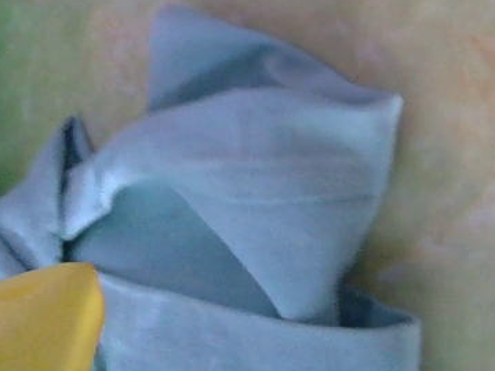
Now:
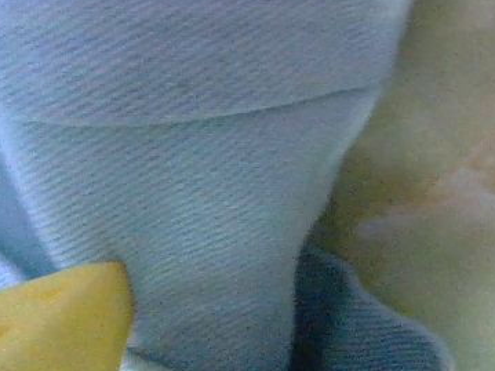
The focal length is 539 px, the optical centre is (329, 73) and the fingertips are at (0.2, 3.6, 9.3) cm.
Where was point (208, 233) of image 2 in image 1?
[312, 250]
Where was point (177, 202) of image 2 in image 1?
[299, 235]
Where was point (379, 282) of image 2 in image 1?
[389, 301]
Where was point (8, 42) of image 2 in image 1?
[239, 169]
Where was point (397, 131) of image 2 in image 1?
[393, 221]
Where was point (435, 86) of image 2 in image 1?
[407, 196]
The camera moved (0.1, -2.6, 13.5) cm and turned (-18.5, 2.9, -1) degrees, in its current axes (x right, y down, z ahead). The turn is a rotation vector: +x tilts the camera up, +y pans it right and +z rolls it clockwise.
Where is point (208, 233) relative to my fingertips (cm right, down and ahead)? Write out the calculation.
Match in image 1: (312, 250)
Lens distortion: small
With the camera's turn undone = (312, 250) rotated by (18.5, -2.9, 1) degrees = (284, 70)
Parallax in y = 70 − 233 = -163 px
Pixels from centre = 70 − 73 = -3 px
Depth = (focal length × move down − pixels from centre × move ahead) / parallax = (539 × (-2.6) − (-3) × 13.5) / (-163) = (-1401.4 − (-40.5)) / (-163) = -1360.9 / (-163) = 8.3 cm
Right of the camera = (x − centre x) × depth / focal length = (208 − 329) × 8.3 / 539 = -1.9 cm
Down from the camera = (y − centre y) × depth / focal length = (233 − 73) × 8.3 / 539 = 2.5 cm
From the fingertips = (right, down, depth) − fingertips = (-1.9, 2.5, 8.3) − (0.2, 3.6, 9.3) = (-2.1, -1.1, -1.0) cm
Is that point where the fingertips would close? maybe
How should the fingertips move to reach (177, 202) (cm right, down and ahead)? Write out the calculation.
Match in image 1: (299, 235)
Lens distortion: small
With the camera's turn undone = (299, 235) rotated by (18.5, -2.9, 1) degrees = (272, 56)
Parallax in y = 56 − 202 = -146 px
Pixels from centre = 56 − 73 = -17 px
Depth = (focal length × move down − pixels from centre × move ahead) / parallax = (539 × (-2.6) − (-17) × 13.5) / (-146) = (-1401.4 − (-229.5)) / (-146) = -1171.9 / (-146) = 8.0 cm
Right of the camera = (x − centre x) × depth / focal length = (177 − 329) × 8.0 / 539 = -2.3 cm
Down from the camera = (y − centre y) × depth / focal length = (202 − 73) × 8.0 / 539 = 1.9 cm
From the fingertips = (right, down, depth) − fingertips = (-2.3, 1.9, 8.0) − (0.2, 3.6, 9.3) = (-2.5, -1.7, -1.3) cm
Is that point where the fingertips would close? no
